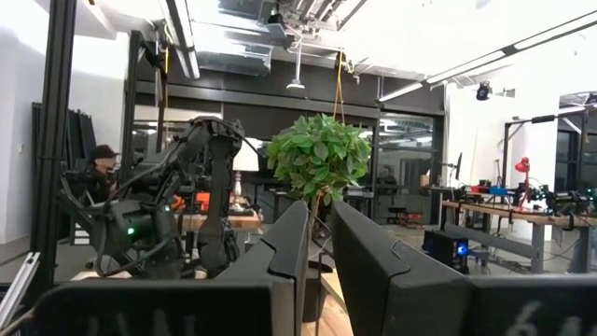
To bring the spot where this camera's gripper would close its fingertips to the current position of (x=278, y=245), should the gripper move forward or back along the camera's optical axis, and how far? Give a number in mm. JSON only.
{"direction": "back", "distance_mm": 36}

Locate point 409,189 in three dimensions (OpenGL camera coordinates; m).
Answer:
(1.488, -0.294, -4.037)

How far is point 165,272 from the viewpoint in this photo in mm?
503

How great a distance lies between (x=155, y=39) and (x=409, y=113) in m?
3.117

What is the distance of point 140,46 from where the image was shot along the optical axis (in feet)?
5.279

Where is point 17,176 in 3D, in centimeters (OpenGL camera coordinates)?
(-247.2, -8.2, -268.3)

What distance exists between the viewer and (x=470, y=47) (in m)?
3.154

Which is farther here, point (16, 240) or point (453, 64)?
point (453, 64)

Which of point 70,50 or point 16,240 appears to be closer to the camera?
point 70,50

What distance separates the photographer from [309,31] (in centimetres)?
298.8

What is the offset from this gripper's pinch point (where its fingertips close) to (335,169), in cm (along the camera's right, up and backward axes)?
(6.2, 1.5, -46.4)

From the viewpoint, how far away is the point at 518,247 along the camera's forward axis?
9.017 feet

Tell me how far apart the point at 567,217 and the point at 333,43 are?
2.729m

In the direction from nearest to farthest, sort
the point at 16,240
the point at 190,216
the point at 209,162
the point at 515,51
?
the point at 209,162 → the point at 190,216 → the point at 515,51 → the point at 16,240

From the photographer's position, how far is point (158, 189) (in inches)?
20.02

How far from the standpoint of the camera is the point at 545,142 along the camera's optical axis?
298.1cm

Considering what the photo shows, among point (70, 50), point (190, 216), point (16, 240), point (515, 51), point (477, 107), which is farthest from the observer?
point (477, 107)

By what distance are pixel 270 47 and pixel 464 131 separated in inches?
98.58

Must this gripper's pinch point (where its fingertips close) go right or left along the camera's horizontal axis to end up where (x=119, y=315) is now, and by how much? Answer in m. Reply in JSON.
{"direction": "left", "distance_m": 0.032}

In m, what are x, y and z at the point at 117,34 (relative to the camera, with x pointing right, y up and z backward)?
(-1.843, 1.373, -3.117)

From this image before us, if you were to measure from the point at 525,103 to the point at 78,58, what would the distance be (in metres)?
4.724

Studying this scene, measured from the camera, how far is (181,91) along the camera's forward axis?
11.833 ft

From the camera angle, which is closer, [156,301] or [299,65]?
[156,301]

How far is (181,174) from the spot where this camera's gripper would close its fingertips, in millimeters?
472

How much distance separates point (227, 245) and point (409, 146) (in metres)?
3.760

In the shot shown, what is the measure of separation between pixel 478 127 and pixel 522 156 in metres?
0.682

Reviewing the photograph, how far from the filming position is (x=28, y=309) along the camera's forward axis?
0.604 m
